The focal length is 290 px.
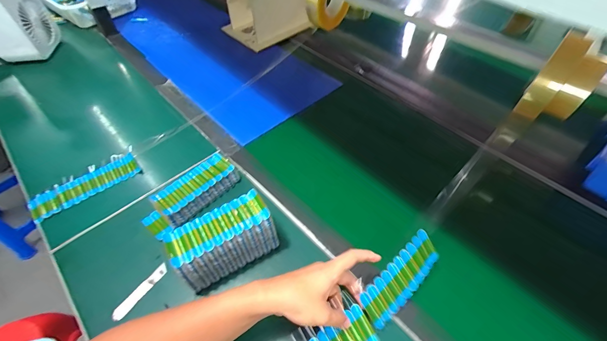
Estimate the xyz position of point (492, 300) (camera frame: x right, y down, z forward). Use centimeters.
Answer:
(43.8, 30.1, 68.4)

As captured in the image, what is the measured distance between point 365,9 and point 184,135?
89.3 centimetres

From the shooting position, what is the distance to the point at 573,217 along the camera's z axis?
622mm

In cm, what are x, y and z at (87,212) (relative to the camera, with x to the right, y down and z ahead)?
(-42.4, 8.3, 57.7)

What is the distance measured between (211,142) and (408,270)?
0.49 meters

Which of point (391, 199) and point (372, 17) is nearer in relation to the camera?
point (391, 199)

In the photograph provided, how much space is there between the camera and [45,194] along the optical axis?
57.1cm

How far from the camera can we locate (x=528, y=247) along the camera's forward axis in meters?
0.67

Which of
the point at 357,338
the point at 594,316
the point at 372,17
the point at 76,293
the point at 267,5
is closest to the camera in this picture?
the point at 357,338

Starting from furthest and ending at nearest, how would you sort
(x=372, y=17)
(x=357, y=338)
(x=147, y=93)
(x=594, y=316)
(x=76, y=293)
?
(x=372, y=17) > (x=147, y=93) > (x=594, y=316) > (x=76, y=293) > (x=357, y=338)

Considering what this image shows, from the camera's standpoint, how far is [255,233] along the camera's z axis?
455 mm

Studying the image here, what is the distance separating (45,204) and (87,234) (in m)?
0.12

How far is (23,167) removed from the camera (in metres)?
0.91

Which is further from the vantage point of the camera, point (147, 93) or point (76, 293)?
point (147, 93)

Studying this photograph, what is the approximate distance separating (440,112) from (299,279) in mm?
906

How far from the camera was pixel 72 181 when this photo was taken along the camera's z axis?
0.59 meters

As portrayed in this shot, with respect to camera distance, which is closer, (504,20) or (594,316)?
(594,316)

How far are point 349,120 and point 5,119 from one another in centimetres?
99.8

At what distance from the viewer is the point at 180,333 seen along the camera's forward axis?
34.1 centimetres

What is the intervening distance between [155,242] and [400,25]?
1224 millimetres

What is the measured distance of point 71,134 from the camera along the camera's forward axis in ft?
2.69

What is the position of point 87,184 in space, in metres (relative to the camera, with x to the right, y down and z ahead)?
(-0.435, 0.028, 0.594)

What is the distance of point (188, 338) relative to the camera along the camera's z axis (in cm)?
34.2
